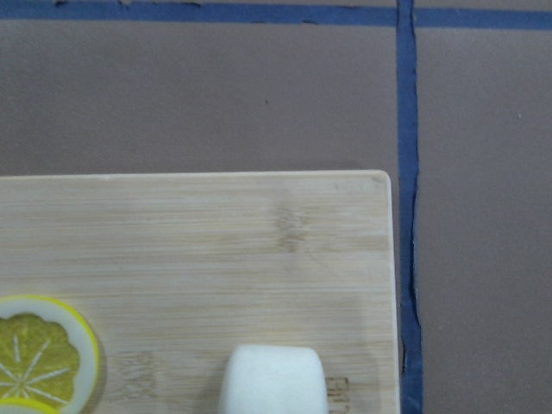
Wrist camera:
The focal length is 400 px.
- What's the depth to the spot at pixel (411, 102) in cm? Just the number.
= 19.0
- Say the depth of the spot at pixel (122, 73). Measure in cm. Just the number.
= 18.5
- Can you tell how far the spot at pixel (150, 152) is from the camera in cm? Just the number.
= 18.3
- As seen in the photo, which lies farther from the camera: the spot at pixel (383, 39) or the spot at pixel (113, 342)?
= spot at pixel (383, 39)
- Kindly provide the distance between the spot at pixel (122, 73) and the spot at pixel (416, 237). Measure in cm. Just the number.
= 15.5
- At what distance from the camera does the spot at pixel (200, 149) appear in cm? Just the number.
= 18.4
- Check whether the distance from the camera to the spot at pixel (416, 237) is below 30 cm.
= Yep
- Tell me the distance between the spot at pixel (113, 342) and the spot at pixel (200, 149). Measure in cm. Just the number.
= 9.0
